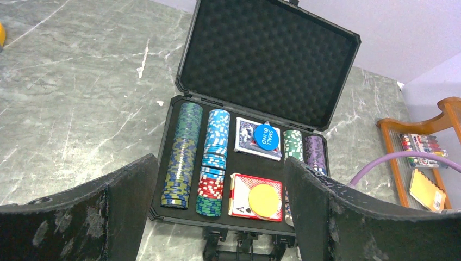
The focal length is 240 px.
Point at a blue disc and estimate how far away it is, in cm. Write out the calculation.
Location: (266, 136)
Edge pixels: (262, 124), (270, 150)
Size in pixels = √((270 - 262)² + (150 - 124)²) = 27 px
True size ≈ 4.8 cm
Distance from the camera = focal length × true size / size in pixels = 240 × 4.8 / 27 = 42.7 cm
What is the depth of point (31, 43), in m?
0.405
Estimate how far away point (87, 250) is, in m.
0.076
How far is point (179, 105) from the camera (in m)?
0.407
